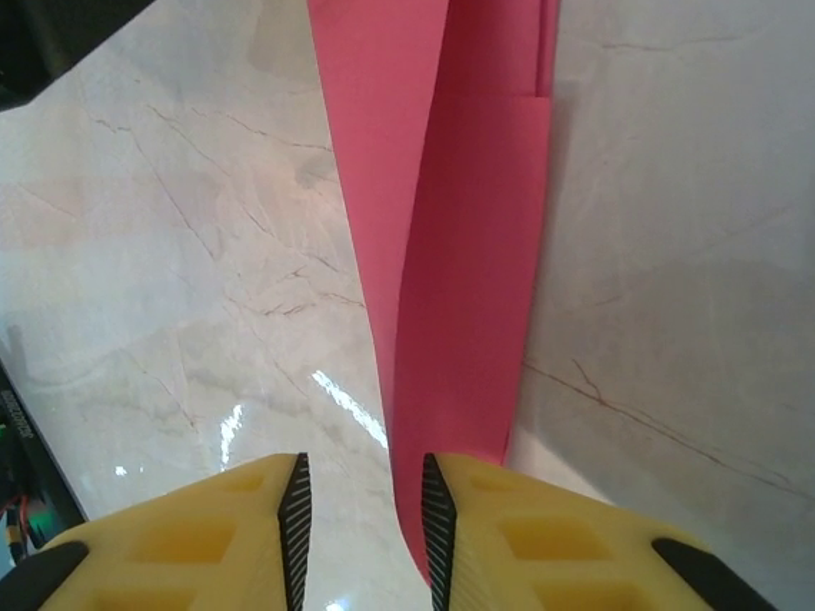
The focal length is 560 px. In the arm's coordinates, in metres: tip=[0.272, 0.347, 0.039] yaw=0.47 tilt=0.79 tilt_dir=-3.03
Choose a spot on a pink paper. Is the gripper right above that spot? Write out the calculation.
Pink paper: at (435, 16)
Spot straight below the gripper: (451, 428)
Error right in the image: about -0.004 m
Error up in the image: about 0.076 m
Image right, in the arm's axes = (cos(yaw), sin(yaw)) = (cos(0.47), sin(0.47)) = (0.892, 0.453)
Image up, in the arm's axes = (-sin(yaw), cos(yaw)) = (-0.453, 0.892)
Move = error right * image right + error up * image up = -0.004 * (0.892, 0.453) + 0.076 * (-0.453, 0.892) = (-0.038, 0.066) m
Goal = tip + move = (0.272, 0.347) + (-0.038, 0.066) = (0.234, 0.413) m
Length of the move = sqrt((-0.038)^2 + 0.066^2) = 0.076 m
Lined up (within 0.02 m)? 0.076 >= 0.02, so no
